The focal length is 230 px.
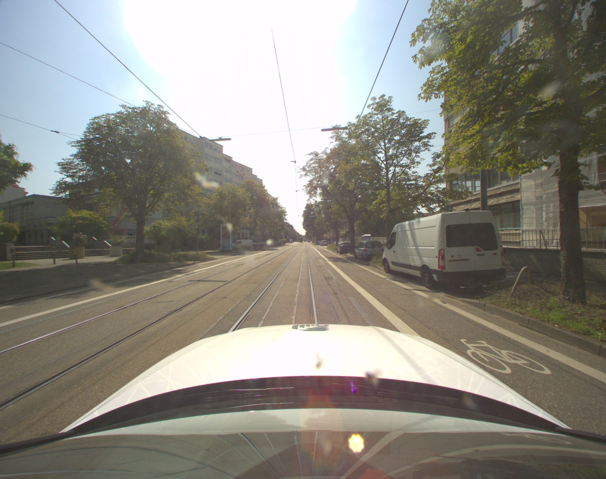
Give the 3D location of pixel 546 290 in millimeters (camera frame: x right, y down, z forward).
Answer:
(5275, 1138, 4995)

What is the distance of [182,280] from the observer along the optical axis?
353 inches

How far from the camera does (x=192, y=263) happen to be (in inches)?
654

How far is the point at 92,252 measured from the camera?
22.2 m

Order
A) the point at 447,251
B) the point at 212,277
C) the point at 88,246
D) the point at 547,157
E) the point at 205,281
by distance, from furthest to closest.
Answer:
the point at 88,246, the point at 212,277, the point at 205,281, the point at 447,251, the point at 547,157

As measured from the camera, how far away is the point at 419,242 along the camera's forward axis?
8.11 m

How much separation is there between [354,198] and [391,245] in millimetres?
8969

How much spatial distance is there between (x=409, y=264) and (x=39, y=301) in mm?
11623

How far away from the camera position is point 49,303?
19.5 ft

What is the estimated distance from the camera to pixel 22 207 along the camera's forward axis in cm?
3670

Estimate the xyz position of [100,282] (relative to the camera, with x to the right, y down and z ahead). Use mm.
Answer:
(-8288, 1739, 9078)

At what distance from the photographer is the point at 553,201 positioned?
15205 mm

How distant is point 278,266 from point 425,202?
8.87 metres

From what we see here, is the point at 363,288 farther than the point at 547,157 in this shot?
Yes

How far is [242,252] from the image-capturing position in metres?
32.0

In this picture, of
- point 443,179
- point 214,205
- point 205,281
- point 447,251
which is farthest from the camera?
point 214,205

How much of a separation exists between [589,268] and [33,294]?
17.3 m

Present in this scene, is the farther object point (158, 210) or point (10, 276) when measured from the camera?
point (158, 210)

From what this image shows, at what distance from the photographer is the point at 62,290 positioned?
300 inches

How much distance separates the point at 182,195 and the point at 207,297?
55.5 ft

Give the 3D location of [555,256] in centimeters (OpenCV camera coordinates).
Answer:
(900, 67, 824)

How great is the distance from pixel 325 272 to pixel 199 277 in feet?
18.4

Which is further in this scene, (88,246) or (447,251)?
(88,246)
